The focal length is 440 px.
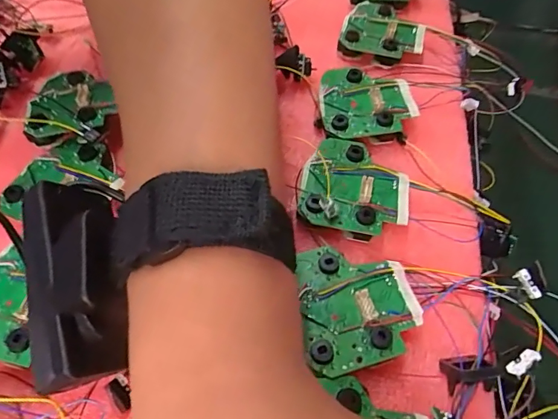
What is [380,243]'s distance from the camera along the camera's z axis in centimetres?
21.4

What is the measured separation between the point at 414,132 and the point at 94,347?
204 mm

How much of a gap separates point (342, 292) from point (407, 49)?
0.168 meters

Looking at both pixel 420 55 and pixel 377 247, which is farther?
pixel 420 55

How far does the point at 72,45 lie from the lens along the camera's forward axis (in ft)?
0.954

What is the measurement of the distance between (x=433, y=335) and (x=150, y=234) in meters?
0.132

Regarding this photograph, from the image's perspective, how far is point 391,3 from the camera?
0.304 meters

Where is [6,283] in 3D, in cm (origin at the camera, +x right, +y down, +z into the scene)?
(-11.7, 3.2, 19.1)

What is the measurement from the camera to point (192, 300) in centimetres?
11.9

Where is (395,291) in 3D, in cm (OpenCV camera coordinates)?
(5.1, 3.5, 19.0)

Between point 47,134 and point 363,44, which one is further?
point 363,44

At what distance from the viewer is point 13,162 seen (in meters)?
0.248

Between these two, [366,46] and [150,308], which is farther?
[366,46]

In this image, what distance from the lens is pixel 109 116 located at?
0.771 ft

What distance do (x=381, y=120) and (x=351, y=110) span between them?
0.018 m

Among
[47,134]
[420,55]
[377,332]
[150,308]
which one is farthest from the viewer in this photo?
[420,55]

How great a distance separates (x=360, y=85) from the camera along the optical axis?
0.831 ft

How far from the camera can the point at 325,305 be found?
18.8cm

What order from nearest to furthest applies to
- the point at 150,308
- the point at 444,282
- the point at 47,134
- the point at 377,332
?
1. the point at 150,308
2. the point at 377,332
3. the point at 444,282
4. the point at 47,134

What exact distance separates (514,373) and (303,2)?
27.8 cm

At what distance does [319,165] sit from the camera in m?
0.223

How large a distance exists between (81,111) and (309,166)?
0.399 feet

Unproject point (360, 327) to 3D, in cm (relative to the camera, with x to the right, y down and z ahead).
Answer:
(3.4, 4.9, 18.0)
